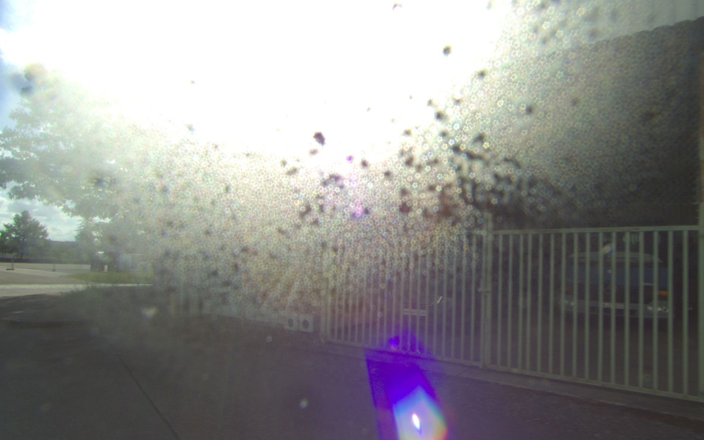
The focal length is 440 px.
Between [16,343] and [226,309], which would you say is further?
[226,309]

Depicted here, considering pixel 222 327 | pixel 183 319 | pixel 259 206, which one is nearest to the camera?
pixel 222 327

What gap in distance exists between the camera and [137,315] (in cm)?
934

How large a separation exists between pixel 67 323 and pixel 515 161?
1270 centimetres

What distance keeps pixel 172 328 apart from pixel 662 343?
9538mm

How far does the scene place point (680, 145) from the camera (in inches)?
447

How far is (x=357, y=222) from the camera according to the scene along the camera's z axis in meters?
10.8

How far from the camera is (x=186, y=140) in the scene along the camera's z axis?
9.94 metres

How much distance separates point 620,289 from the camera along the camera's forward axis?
15.7 ft

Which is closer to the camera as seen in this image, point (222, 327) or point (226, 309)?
point (222, 327)

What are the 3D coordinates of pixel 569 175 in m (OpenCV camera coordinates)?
(7.59, -1.48, 15.10)

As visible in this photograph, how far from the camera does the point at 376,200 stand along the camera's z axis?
17468 millimetres

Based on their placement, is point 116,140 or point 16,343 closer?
point 16,343

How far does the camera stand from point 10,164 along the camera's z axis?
16.6 meters

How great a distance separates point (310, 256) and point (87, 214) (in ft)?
36.5

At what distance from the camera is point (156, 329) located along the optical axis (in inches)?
340

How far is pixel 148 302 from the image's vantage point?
9.54 meters

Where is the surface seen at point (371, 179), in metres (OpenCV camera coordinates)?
(0.77, -1.50, 17.06)

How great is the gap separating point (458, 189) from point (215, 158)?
1030cm

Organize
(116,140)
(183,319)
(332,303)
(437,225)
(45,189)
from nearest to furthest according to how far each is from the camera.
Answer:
1. (332,303)
2. (183,319)
3. (116,140)
4. (45,189)
5. (437,225)

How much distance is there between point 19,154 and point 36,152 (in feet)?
2.31

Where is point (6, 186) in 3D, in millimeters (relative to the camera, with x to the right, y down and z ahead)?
(-13841, -1265, 18226)

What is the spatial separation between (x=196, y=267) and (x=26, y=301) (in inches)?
229
